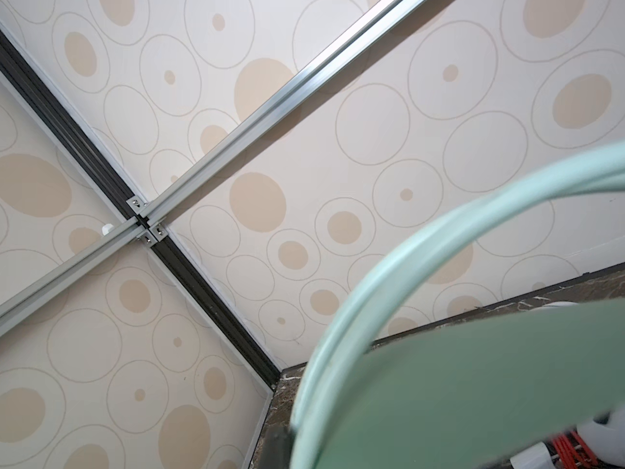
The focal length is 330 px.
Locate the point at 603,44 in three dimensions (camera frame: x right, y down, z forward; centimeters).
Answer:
(32.3, -19.6, 39.3)

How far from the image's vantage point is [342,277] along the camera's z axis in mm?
602

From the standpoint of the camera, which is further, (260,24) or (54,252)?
(54,252)

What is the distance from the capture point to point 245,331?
705 mm

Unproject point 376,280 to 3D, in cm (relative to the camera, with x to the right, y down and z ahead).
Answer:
(1.4, 0.9, 7.0)

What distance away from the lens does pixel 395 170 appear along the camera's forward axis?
501mm

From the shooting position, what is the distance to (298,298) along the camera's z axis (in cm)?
64.4

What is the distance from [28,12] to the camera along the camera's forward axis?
1.662 feet

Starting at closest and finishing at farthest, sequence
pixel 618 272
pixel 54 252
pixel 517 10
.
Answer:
1. pixel 517 10
2. pixel 618 272
3. pixel 54 252

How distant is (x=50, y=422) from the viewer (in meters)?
0.392

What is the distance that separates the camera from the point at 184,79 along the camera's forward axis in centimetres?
50.1

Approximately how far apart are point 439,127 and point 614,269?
301 millimetres

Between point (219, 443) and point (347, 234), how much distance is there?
42.9 cm

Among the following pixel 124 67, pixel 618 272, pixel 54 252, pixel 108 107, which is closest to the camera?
pixel 618 272

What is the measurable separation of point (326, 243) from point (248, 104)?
0.245m

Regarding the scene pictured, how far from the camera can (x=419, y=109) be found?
458 mm

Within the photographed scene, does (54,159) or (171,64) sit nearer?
(171,64)

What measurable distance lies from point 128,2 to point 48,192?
11.71 inches

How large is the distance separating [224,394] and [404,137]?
54.8 centimetres

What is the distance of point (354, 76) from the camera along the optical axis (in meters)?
0.455

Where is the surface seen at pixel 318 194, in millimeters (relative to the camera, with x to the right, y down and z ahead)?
(9, -59, 542)

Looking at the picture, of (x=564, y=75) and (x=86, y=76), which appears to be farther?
(x=86, y=76)

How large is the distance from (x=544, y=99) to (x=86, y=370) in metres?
0.703
